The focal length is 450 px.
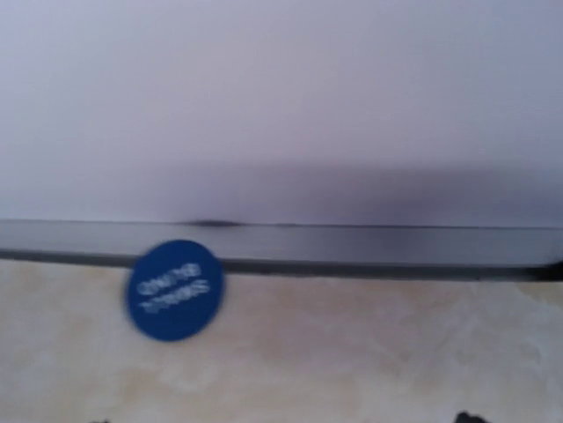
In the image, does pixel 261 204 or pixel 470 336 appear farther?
pixel 261 204

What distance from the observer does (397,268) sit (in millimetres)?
197

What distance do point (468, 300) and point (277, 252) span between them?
88 mm

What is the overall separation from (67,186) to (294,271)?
119 millimetres

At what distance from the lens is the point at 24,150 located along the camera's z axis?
7.30 inches

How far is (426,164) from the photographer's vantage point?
16.9 centimetres

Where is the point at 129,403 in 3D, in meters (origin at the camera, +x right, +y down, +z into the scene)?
(-0.063, 0.081, 0.178)

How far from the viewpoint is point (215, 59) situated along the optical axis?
135 millimetres

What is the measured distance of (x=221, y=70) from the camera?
138 mm

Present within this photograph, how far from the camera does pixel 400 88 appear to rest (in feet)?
0.453

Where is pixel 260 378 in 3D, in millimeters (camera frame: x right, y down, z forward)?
(-7, 68, 177)

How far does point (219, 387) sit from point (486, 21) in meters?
0.163

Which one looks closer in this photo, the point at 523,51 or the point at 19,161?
the point at 523,51

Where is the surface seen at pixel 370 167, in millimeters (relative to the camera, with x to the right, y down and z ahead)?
(37, -17, 175)

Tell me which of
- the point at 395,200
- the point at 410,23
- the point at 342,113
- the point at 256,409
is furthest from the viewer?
the point at 395,200

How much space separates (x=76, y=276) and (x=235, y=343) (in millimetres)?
90

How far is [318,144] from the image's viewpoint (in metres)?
0.165

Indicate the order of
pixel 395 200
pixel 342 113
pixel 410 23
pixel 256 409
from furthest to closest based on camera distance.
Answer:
pixel 395 200, pixel 256 409, pixel 342 113, pixel 410 23

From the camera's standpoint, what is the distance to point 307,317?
189mm

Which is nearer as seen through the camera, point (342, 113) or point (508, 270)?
point (342, 113)

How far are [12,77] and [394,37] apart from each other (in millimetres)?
133

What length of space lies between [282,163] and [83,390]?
0.435ft

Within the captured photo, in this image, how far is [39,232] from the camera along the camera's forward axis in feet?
0.764
